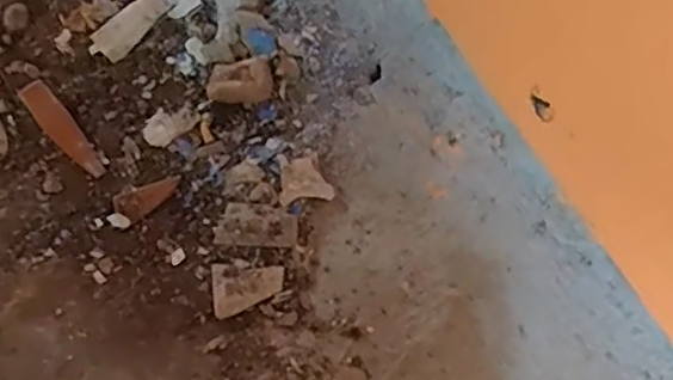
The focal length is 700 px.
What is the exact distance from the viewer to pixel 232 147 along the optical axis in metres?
0.603

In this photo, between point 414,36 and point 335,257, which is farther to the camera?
point 414,36

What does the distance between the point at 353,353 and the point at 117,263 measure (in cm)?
20.8

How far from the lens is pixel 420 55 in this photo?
658mm

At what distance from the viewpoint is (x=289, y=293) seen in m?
0.579

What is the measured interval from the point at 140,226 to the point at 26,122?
13.4cm

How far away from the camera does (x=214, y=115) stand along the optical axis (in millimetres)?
607

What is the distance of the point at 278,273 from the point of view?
58.2 centimetres

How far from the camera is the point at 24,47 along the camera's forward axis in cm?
61.3

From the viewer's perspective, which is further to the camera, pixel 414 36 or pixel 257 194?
pixel 414 36

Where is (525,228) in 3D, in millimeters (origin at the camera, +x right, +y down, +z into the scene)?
(164, 34, 607)

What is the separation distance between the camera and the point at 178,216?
589mm

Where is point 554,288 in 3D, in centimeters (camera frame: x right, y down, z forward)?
(18.4, 8.3, 59.2)

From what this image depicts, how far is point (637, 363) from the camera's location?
57.3cm

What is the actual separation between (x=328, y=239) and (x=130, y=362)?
0.615 ft

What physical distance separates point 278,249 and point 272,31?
0.196m

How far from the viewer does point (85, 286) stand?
22.59 inches

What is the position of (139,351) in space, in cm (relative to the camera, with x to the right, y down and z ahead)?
(-15.8, 12.9, 56.0)

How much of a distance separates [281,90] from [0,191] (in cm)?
25.1

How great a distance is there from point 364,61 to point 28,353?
0.378 metres

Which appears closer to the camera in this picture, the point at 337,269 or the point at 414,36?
the point at 337,269
